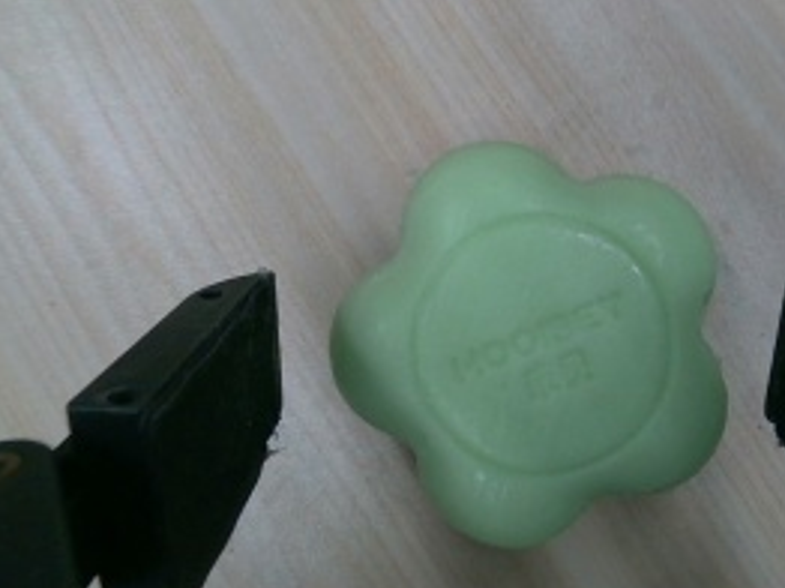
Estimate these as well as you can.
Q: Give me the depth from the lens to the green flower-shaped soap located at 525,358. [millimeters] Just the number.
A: 98
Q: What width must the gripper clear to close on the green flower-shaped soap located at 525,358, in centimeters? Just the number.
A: 5.7
